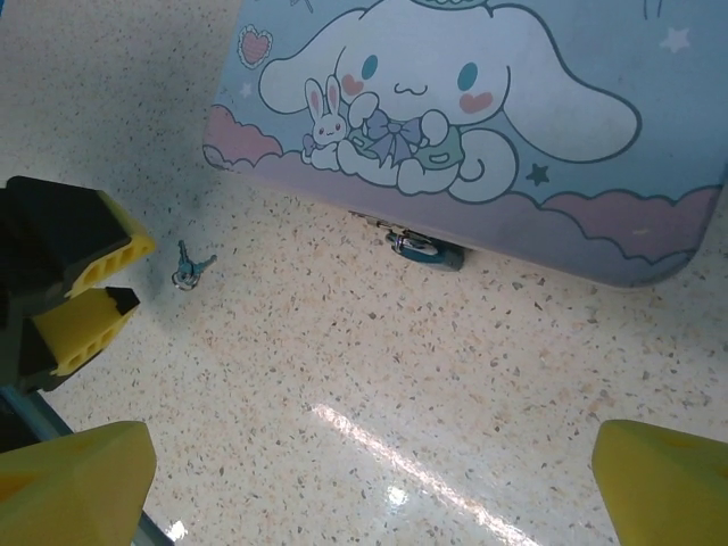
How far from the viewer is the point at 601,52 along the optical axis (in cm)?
11.1

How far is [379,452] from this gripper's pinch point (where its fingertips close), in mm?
130

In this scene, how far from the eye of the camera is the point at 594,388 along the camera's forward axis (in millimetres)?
171

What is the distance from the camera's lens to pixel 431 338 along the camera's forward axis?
8.09 inches

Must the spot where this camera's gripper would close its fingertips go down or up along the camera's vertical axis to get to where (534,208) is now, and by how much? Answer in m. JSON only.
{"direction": "up", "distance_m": 0.053}

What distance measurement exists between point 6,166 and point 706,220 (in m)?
0.568

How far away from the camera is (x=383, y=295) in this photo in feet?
0.721

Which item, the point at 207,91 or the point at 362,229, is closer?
the point at 362,229

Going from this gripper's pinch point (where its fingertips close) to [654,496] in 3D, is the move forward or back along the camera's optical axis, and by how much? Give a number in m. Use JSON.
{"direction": "back", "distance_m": 0.018}

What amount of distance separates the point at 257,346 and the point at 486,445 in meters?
0.137

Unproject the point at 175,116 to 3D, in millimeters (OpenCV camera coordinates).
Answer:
(-135, -114, 314)

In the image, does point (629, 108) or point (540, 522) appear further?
point (540, 522)

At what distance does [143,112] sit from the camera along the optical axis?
1.098 ft

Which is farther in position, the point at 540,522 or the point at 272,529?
the point at 272,529

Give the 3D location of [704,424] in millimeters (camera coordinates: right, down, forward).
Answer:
(118, 51, 153)

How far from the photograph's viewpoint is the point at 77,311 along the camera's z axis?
257mm

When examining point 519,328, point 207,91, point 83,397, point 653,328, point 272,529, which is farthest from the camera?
point 83,397

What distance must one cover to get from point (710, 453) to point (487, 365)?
11.9 centimetres

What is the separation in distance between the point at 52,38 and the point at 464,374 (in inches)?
19.26

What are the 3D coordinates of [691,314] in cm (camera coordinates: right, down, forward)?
(11.6, 1.3, 15.7)

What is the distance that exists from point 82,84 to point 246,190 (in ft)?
0.777

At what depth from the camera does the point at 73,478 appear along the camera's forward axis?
0.071 m

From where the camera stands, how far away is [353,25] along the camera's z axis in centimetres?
15.0

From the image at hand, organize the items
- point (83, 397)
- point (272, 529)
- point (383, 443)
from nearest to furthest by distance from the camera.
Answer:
point (383, 443)
point (272, 529)
point (83, 397)

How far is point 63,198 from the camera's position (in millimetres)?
210

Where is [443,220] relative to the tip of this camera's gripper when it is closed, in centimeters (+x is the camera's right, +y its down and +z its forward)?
(2.1, -5.1, 3.5)

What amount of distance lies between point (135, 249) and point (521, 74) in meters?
0.199
